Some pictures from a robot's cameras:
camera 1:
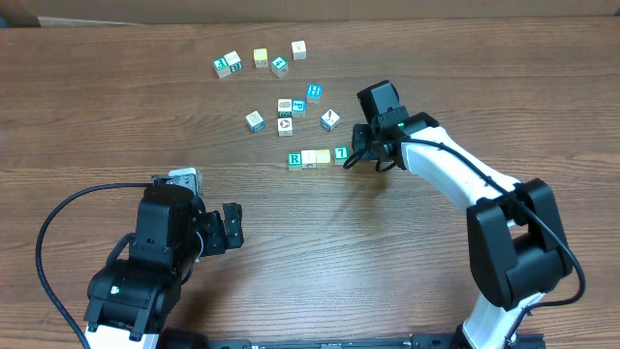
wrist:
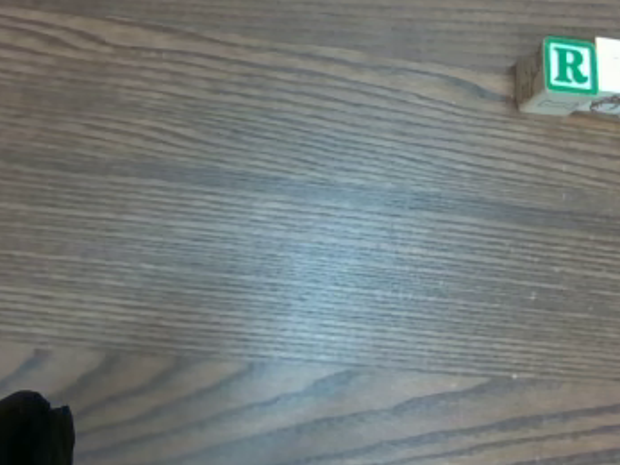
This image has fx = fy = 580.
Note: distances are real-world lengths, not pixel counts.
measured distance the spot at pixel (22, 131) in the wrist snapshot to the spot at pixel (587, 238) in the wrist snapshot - 29 cm
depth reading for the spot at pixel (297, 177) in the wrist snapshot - 29 cm
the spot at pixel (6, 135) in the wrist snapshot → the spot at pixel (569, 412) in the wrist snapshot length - 31 cm
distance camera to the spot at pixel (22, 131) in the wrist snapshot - 28 cm
